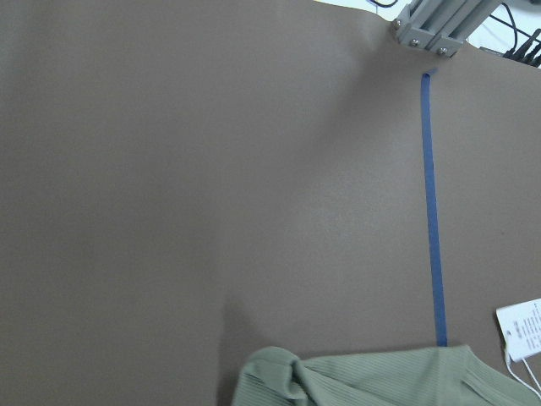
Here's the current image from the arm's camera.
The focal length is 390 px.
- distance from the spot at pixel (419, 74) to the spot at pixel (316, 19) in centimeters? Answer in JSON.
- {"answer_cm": 11.8}
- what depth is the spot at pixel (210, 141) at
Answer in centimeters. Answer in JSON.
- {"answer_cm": 31.4}
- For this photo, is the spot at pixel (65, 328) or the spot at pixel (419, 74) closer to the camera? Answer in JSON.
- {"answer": "spot at pixel (65, 328)"}
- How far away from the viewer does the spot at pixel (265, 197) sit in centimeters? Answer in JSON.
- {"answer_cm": 31.0}
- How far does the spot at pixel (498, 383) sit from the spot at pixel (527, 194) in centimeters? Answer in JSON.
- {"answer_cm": 18.3}
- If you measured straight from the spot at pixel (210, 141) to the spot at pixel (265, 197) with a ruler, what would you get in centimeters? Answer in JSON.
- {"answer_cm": 6.3}
